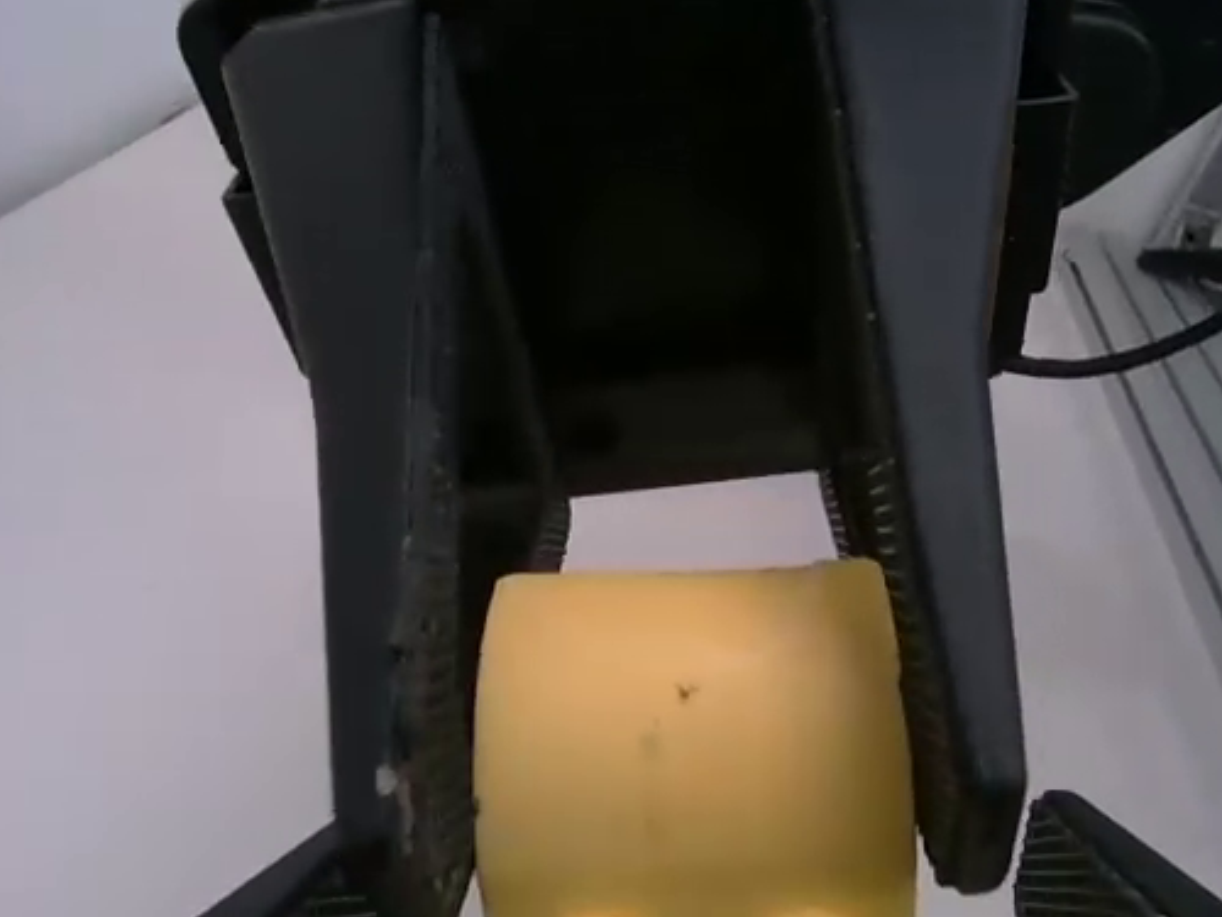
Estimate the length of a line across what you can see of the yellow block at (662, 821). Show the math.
True size ≈ 3.2 cm
Endpoints: (477, 821), (912, 821)
Size in the image = 912 - 477 = 435 px
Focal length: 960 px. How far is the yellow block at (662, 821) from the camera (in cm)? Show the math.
Depth = focal length × true size / size in the image = 960 × 3.2 / 435 = 7.1 cm
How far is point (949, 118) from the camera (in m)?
0.08
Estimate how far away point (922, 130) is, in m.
0.08
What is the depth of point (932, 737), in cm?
6.6
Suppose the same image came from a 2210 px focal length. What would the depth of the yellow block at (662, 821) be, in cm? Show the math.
Depth = focal length × true size / size in the image = 2210 × 3.2 / 435 = 16.3 cm
